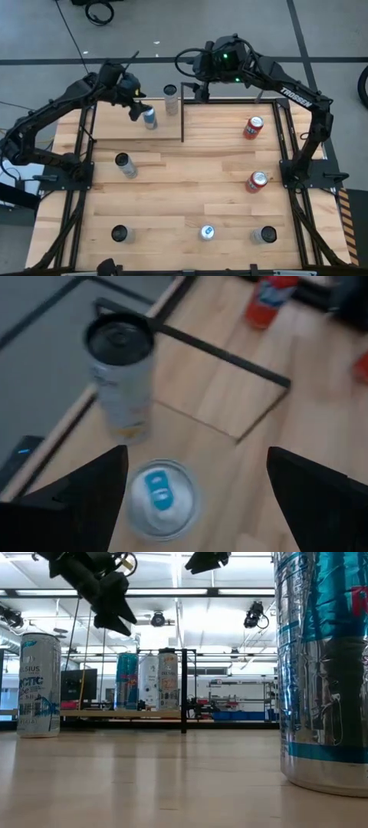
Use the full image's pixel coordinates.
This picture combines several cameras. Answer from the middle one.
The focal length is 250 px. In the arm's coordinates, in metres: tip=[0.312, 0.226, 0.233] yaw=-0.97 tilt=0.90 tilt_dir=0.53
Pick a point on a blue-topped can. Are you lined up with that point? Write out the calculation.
Blue-topped can: at (158, 498)
Where the gripper would land if lowered vertically: (189, 495)
Gap right in the image ≈ -0.020 m
Gap up in the image ≈ -0.003 m
Image right, in the arm's axes = (cos(yaw), sin(yaw)) = (cos(-0.97), sin(-0.97)) = (0.565, -0.825)
Image up, in the arm's axes = (-sin(yaw), cos(yaw)) = (0.825, 0.565)
Move = gap right * image right + gap up * image up = -0.020 * (0.565, -0.825) + (-0.003) * (0.825, 0.565) = (-0.014, 0.015) m
Target = tip + move = (0.312, 0.226) + (-0.014, 0.015) = (0.298, 0.241) m
Distance to move = sqrt((-0.014)^2 + 0.015^2) = 0.021 m
Lined up (within 0.02 m)? 0.021 >= 0.02, so no
